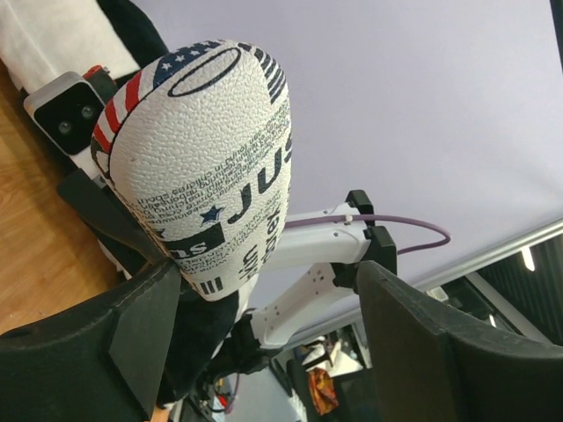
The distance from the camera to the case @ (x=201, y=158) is 4.0 in.
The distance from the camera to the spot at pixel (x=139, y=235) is 8.3 in.
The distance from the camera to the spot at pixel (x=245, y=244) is 6.2 in.
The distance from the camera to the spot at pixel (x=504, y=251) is 38.4 in.
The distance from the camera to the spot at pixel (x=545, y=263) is 142.2 in.
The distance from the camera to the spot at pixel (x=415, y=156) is 35.0 in.
